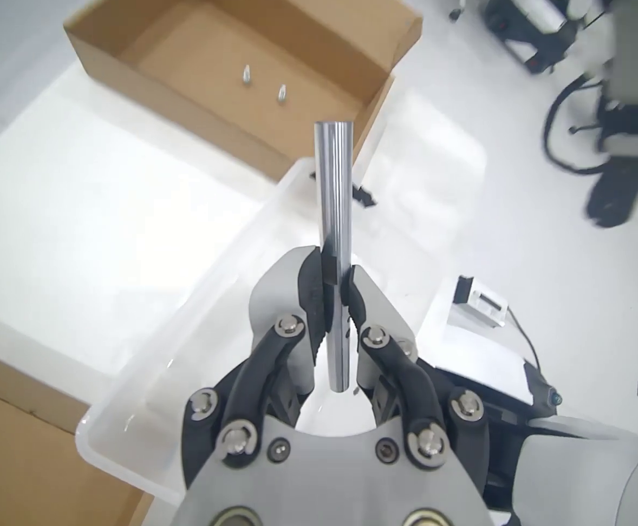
Q1. Please give distance of the point at (353, 491) from the shiny metal rod at (331, 189). Answer in centimetres.
A1. 10.5 centimetres

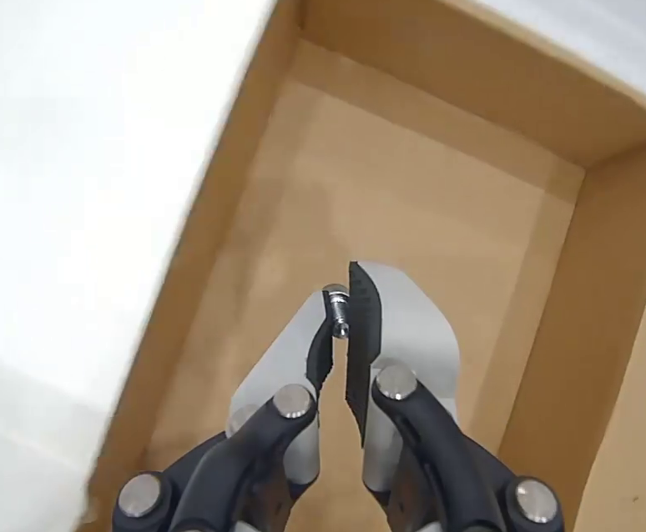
Q2. Please give distance of the bolt at (335, 313) from the point at (398, 86). Answer in centimetres.
A2. 17.6 centimetres

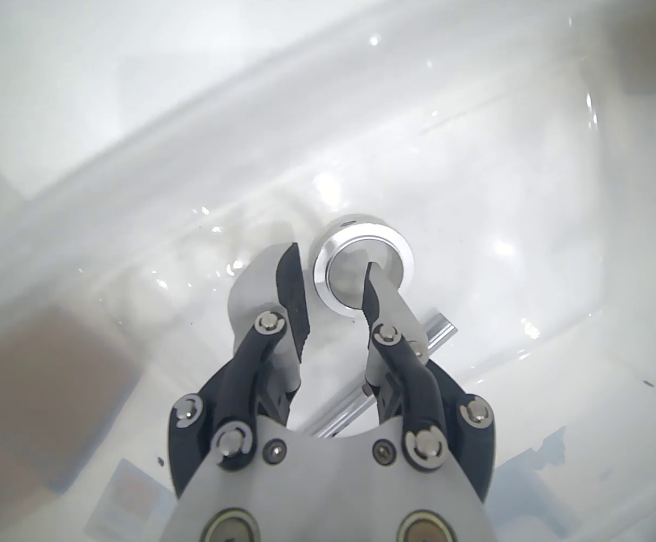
Q3. Please give distance of the point at (379, 56) from the point at (299, 104). Answer in centimetres.
A3. 3.9 centimetres

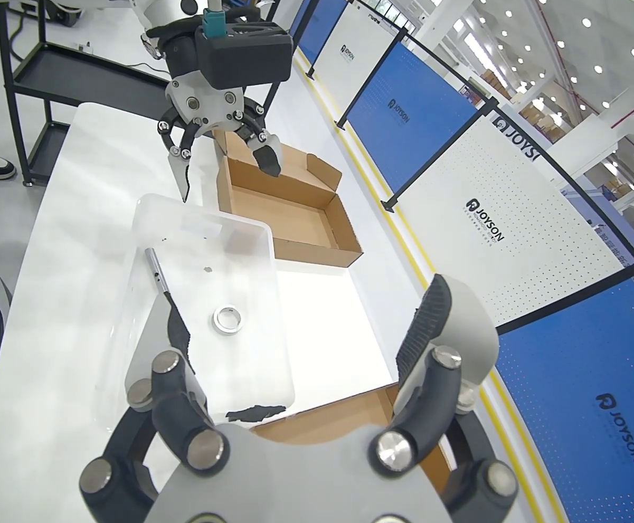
Q4. Please give distance of the rod at (156, 272) from the point at (378, 409). Answer in centimetres.
A4. 43.9 centimetres

